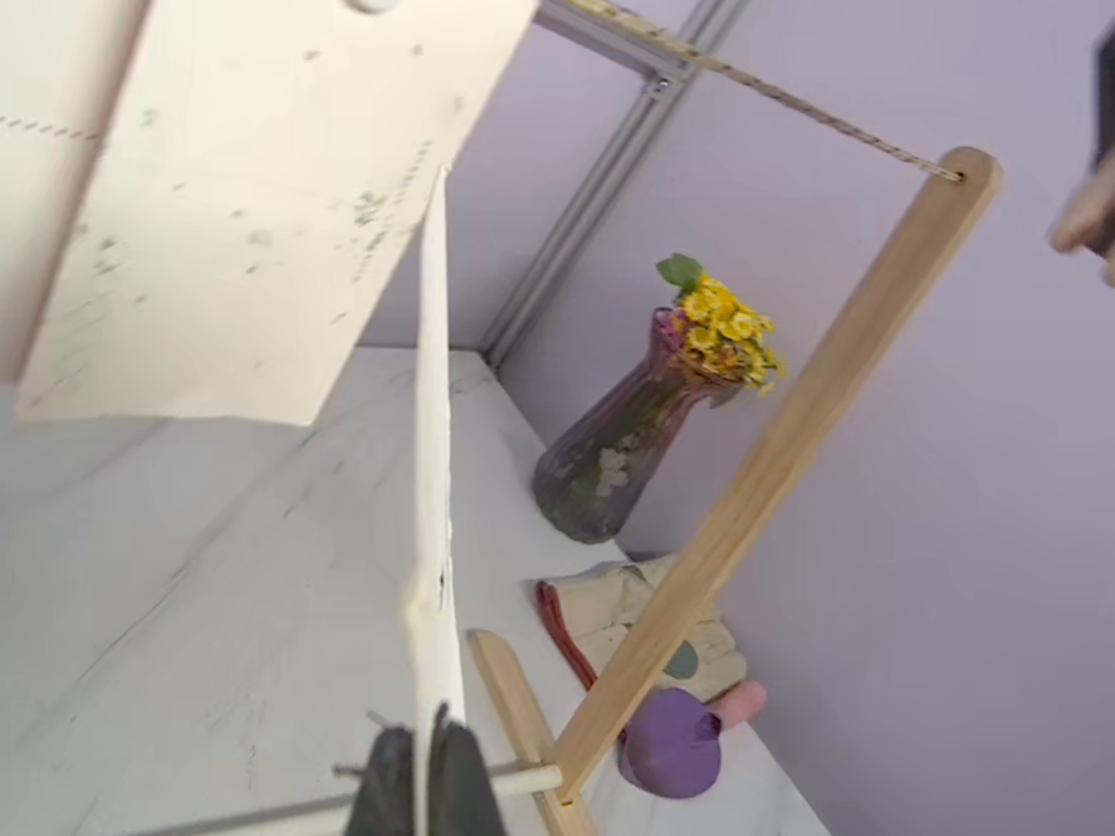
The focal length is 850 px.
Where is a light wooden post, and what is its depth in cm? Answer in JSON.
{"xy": [944, 210], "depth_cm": 41.5}
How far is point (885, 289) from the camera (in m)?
0.433
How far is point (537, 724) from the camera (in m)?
0.608
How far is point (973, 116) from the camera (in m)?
0.708
